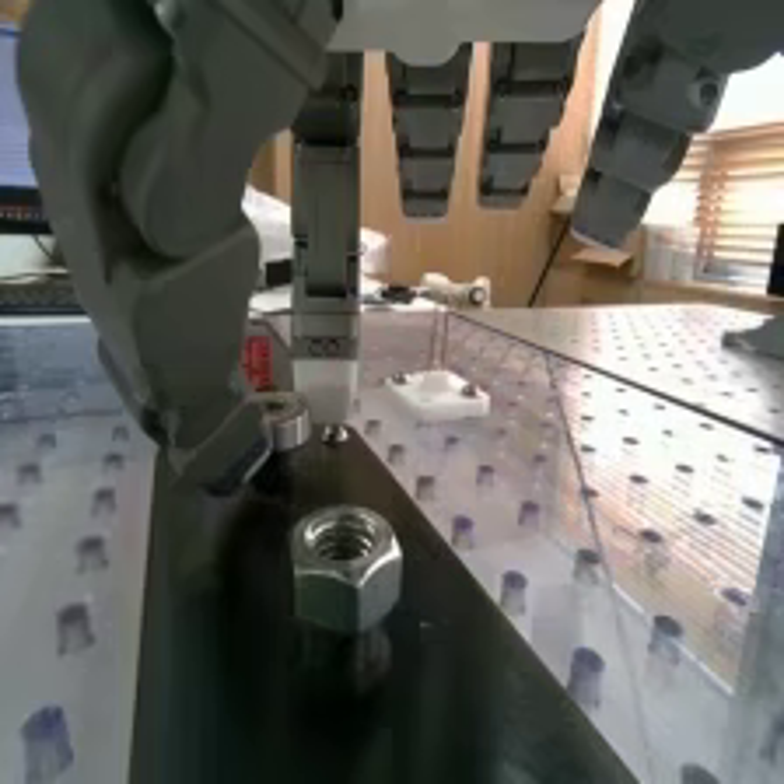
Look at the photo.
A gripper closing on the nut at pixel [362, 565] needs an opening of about 17mm.
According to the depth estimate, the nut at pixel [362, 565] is 77mm from the camera.
